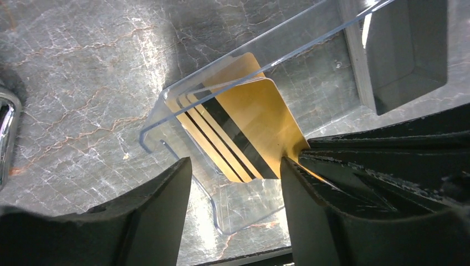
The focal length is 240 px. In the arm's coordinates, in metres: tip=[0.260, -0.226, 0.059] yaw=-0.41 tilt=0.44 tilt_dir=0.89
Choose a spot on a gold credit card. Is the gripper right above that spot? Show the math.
Gold credit card: pixel (242, 127)
Where the gripper would land: (232, 148)
Error right in the image ~ 0.007 m
Error up in the image ~ 0.017 m
Image right, in the arm's axes = (cos(yaw), sin(yaw)) = (cos(-0.41), sin(-0.41)) = (0.917, -0.399)
Image up, in the arm's axes = (-sin(yaw), cos(yaw)) = (0.399, 0.917)
Move = error right * image right + error up * image up = 0.007 * (0.917, -0.399) + 0.017 * (0.399, 0.917) = (0.013, 0.013) m
Target = tip + move = (0.260, -0.226) + (0.013, 0.013) = (0.273, -0.213) m
Distance to move = sqrt(0.013**2 + 0.013**2) = 0.018 m
Lined up (within 0.02 m)? 0.018 < 0.02, so yes
